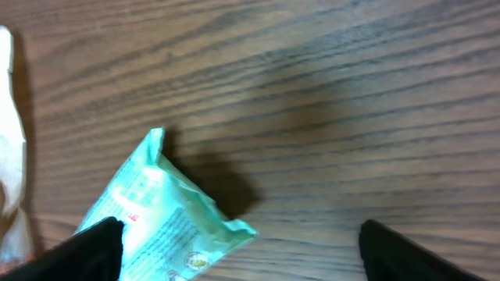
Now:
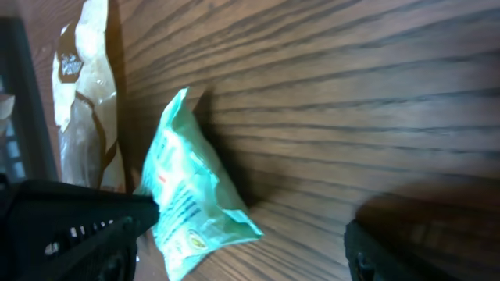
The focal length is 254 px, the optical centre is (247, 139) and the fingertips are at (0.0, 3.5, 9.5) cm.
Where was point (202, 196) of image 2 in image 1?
[199, 218]
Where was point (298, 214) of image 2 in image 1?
[269, 216]
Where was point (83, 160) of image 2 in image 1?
out of view
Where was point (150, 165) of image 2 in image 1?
[110, 209]
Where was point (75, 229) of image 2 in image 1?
out of view
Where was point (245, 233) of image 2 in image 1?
[242, 237]
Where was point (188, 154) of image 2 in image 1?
[178, 184]
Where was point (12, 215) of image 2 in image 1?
out of view
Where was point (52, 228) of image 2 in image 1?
out of view
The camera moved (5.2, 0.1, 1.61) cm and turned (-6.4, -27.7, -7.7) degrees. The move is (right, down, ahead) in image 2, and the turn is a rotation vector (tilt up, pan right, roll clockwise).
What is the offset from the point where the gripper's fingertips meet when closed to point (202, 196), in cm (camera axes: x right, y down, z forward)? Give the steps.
In image 1: (199, 218)
Lens distortion: small
Corrected for the turn = (199, 218) rotated by (6.4, 27.7, 7.7) degrees = (316, 190)
Parallax in x = 316 - 202 = 114 px
Pixels from centre = 316 - 247 = 69 px
Depth = (focal length * move right - pixels from centre * move ahead) / parallax = (254 * 5.2 - 69 * 1.61) / 114 = (1320.8 - 111.09) / 114 = 1209.71 / 114 = 10.6 cm
Right of the camera = (x - centre x) * depth / focal length = (202 - 247) * 10.6 / 254 = -1.9 cm
Down from the camera = (y - centre y) * depth / focal length = (196 - 139) * 10.6 / 254 = 2.4 cm
Offset = (right, down, depth) - fingertips = (-1.9, 2.4, 10.6) - (0.0, 3.5, 9.5) = (-1.9, -1.1, 1.1) cm
Would closing now pinch that exact spot? maybe
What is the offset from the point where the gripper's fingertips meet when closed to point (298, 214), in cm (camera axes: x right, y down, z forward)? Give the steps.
In image 1: (269, 216)
Lens distortion: small
Corrected for the turn = (269, 216) rotated by (6.4, 27.7, 7.7) degrees = (395, 207)
Parallax in x = 395 - 298 = 97 px
Pixels from centre = 395 - 247 = 148 px
Depth = (focal length * move right - pixels from centre * move ahead) / parallax = (254 * 5.2 - 148 * 1.61) / 97 = (1320.8 - 238.28) / 97 = 1082.52 / 97 = 11.2 cm
Right of the camera = (x - centre x) * depth / focal length = (298 - 247) * 11.2 / 254 = 2.2 cm
Down from the camera = (y - centre y) * depth / focal length = (214 - 139) * 11.2 / 254 = 3.3 cm
Offset = (right, down, depth) - fingertips = (2.2, 3.3, 11.2) - (0.0, 3.5, 9.5) = (2.2, -0.2, 1.7) cm
Would closing now pinch that exact spot? no
